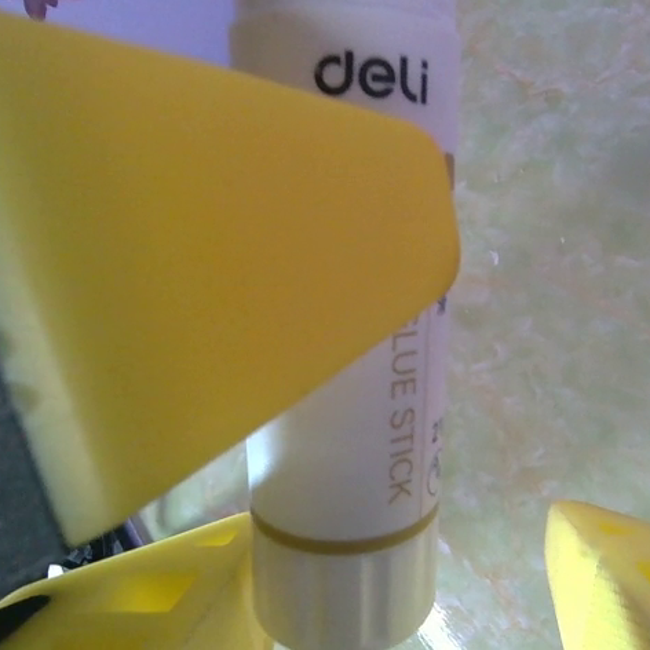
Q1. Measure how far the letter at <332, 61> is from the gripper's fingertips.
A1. Looks like 7.5 centimetres.

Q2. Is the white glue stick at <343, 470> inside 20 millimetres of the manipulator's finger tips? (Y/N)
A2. N

